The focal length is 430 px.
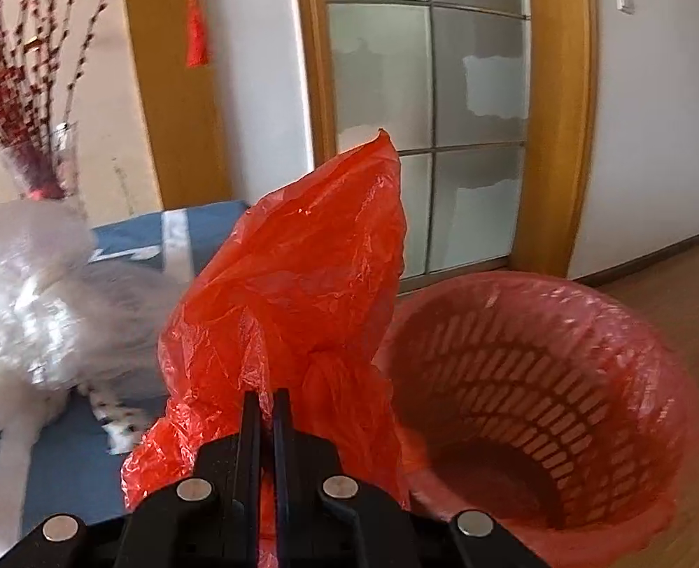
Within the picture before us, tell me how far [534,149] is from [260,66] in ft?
3.70

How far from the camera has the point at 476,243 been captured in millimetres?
1726

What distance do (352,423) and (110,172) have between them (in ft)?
2.95

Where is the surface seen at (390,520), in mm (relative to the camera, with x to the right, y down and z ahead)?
(9, 42, 69)

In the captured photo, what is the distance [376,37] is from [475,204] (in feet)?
2.44

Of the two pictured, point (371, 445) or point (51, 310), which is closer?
point (371, 445)

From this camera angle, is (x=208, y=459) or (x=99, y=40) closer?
(x=208, y=459)

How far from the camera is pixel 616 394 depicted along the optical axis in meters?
0.35

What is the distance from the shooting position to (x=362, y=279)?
0.458ft

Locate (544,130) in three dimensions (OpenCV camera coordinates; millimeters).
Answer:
(749, -561, 1425)

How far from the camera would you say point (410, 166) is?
1.43m

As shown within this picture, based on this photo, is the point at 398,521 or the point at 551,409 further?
the point at 551,409

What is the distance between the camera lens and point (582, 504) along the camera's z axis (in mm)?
353

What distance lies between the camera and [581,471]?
380mm

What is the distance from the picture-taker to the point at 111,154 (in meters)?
0.79

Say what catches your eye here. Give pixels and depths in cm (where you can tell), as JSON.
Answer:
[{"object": "red slatted basket", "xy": [534, 400], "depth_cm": 44.2}, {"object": "wood-framed frosted glass door", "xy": [428, 72]}, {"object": "crumpled red plastic bag", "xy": [303, 288], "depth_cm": 13.3}]

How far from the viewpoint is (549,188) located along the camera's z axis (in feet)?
4.88

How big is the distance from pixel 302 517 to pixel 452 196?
1582mm
